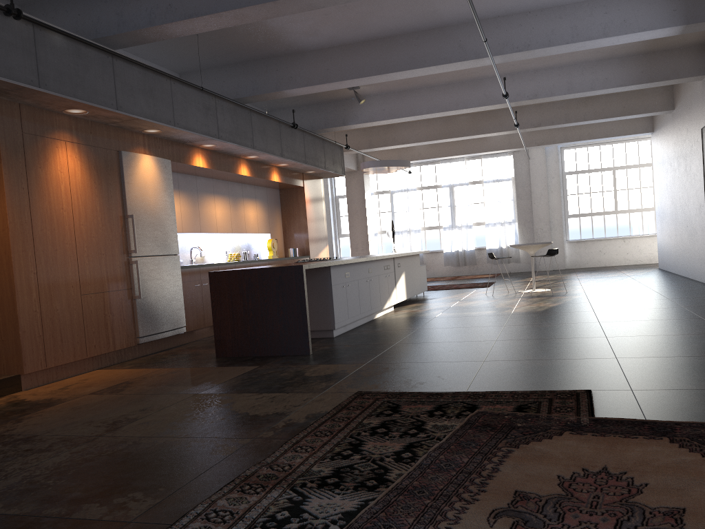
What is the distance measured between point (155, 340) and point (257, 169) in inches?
155

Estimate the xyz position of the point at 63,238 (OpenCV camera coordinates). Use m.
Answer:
(-3.21, -0.40, 6.22)

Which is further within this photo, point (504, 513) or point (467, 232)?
point (467, 232)

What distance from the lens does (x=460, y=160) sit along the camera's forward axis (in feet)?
64.0

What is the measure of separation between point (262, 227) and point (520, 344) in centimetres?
683

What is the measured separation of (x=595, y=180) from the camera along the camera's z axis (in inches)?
737

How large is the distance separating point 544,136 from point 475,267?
16.5 ft

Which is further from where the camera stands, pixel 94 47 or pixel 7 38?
pixel 94 47

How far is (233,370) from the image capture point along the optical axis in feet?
19.4

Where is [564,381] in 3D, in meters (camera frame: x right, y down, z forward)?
(1.35, 0.75, 4.42)

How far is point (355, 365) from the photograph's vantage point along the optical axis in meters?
5.69

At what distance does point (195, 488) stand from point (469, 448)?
1.35m

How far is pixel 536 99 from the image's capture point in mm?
10711

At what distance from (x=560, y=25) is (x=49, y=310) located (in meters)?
6.80

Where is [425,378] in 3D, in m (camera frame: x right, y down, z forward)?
(0.38, 0.81, 4.89)

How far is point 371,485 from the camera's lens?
2.71 m

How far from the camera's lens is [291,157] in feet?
34.8

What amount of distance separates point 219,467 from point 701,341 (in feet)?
14.6

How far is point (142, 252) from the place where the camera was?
730cm

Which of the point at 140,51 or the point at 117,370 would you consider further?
the point at 140,51

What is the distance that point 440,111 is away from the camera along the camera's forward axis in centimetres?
1115

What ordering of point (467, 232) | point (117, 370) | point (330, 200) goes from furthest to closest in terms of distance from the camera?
point (330, 200)
point (467, 232)
point (117, 370)

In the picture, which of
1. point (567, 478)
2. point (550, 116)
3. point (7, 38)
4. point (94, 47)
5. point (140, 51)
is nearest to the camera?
point (567, 478)
